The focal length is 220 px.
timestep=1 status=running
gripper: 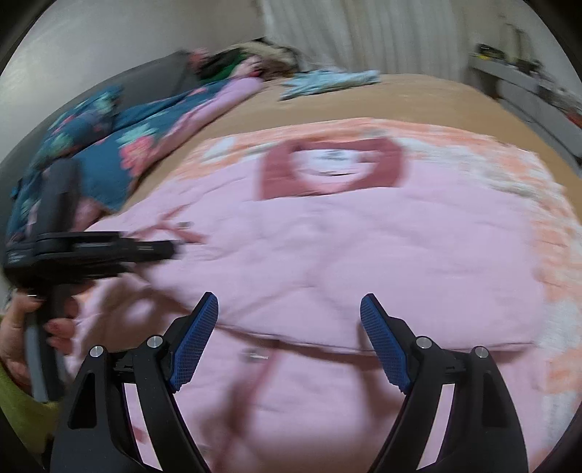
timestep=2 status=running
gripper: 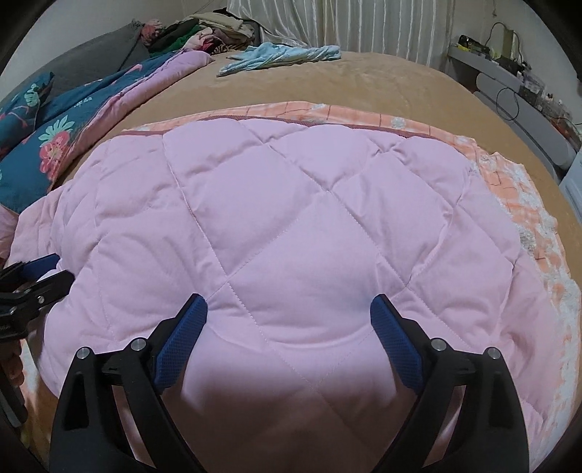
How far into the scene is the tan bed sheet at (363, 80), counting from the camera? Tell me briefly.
Roughly 19.2 in.
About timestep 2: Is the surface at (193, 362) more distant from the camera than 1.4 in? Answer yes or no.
yes
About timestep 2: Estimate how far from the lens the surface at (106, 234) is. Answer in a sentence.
The depth is 4.4 in.
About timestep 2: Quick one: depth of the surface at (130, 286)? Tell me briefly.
Maybe 3.9 in.
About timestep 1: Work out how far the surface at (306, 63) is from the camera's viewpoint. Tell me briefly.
74.4 in, roughly.
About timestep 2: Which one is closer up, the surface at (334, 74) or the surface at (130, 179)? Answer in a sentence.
It's the surface at (130, 179).
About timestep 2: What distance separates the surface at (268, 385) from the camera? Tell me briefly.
Depth: 3.2 in.
